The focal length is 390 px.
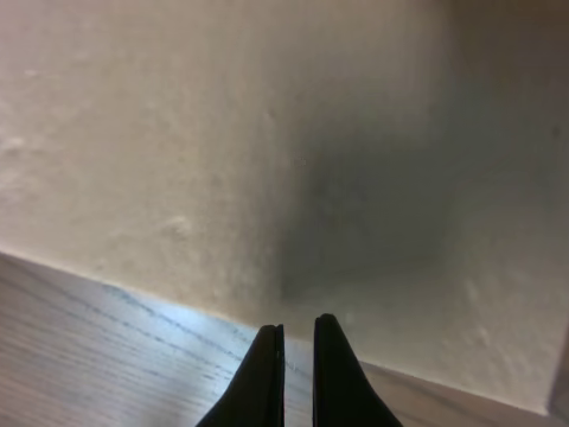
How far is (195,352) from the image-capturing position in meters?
0.25

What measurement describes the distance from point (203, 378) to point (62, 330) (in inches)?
3.90

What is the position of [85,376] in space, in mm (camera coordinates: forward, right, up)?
(260, -134, -110)

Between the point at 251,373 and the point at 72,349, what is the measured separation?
24.0 centimetres

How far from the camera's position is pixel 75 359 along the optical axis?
0.846 ft

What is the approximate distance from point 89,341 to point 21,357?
0.05 meters

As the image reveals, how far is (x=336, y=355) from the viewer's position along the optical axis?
74 millimetres

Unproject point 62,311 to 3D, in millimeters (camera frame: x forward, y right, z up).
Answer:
(253, -146, -64)

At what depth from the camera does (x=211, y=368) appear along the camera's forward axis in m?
0.26

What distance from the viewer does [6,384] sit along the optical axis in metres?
0.26

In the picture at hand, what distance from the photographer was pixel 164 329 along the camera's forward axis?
252 mm

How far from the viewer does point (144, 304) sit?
249 mm

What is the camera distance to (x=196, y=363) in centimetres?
25.5
